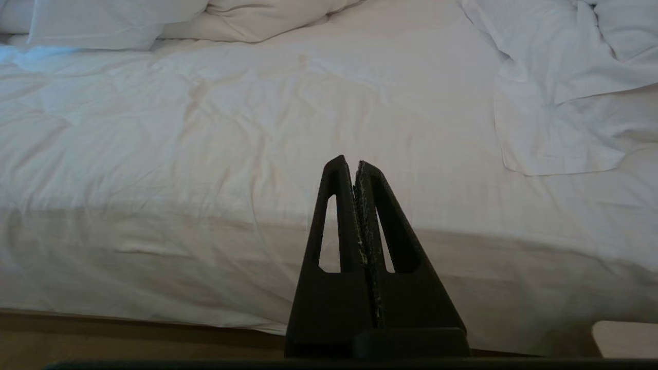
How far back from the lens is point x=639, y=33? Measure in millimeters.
353 mm
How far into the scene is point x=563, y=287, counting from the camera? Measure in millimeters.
350 mm
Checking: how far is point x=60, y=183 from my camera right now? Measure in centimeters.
40.7 cm
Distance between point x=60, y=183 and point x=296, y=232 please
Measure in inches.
11.9 in
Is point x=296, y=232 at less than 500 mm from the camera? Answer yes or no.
yes
